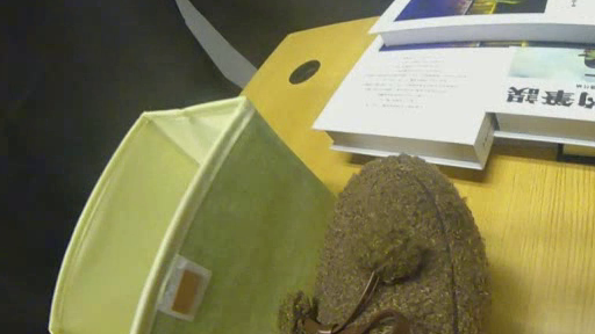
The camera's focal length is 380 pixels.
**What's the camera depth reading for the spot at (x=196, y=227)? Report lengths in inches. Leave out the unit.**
9.1

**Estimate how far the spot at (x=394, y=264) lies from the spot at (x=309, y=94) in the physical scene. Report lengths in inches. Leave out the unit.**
18.8

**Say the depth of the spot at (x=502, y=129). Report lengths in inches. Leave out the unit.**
10.7

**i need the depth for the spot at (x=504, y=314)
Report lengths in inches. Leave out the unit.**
9.0

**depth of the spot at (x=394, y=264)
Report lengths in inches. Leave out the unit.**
4.8

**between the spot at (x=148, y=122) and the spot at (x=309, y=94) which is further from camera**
spot at (x=309, y=94)

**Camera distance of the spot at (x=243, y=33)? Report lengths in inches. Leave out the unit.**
37.4

